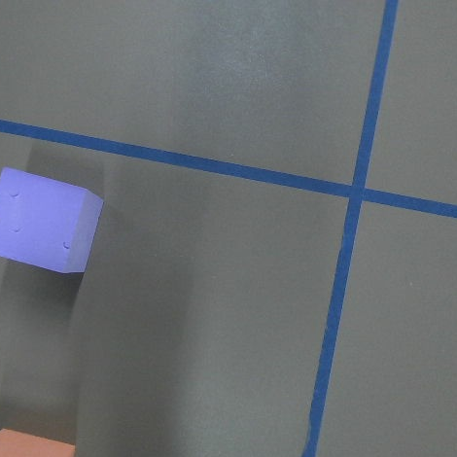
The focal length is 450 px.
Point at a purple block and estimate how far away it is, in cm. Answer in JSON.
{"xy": [41, 224], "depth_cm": 30.7}
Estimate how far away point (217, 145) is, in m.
0.368
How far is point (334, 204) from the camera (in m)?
0.360
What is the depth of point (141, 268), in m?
0.363
